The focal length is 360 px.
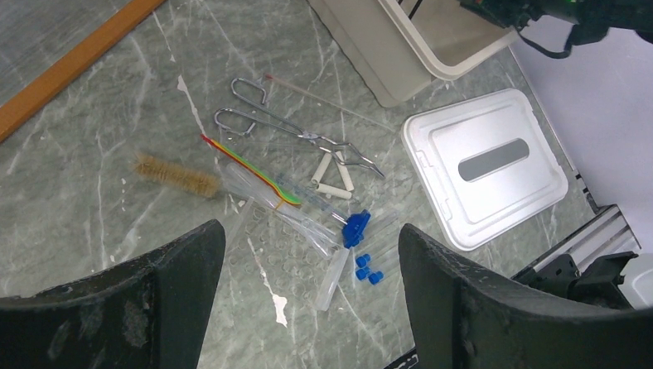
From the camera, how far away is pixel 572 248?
1.995ft

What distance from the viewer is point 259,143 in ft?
1.486

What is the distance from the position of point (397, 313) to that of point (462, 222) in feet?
0.543

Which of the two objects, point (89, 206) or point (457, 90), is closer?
point (89, 206)

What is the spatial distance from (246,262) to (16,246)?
8.63 inches

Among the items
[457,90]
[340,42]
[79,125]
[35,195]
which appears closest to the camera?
[35,195]

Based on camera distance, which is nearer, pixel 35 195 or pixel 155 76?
pixel 35 195

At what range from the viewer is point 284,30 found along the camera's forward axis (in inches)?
20.10

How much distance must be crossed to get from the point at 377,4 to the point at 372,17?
0.86 inches

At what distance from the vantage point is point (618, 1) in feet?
0.938

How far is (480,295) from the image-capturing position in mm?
74

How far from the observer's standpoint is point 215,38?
46.9 cm

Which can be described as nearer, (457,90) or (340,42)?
(340,42)

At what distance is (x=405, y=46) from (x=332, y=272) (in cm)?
28.4

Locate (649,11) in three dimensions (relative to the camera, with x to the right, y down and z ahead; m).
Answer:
(0.247, -0.132, 0.272)

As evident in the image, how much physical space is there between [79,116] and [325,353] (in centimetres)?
38.3

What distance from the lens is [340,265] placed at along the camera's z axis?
0.446 m

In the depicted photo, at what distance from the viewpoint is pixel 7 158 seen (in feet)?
1.157

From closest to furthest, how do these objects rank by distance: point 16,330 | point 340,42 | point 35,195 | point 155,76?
point 16,330, point 35,195, point 155,76, point 340,42

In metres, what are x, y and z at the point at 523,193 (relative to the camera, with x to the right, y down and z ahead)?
(0.319, 0.014, 0.576)

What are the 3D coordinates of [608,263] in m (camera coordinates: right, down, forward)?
(0.363, 0.102, 0.455)

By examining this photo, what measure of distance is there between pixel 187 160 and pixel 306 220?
0.158 metres

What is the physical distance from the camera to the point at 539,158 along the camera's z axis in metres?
0.612
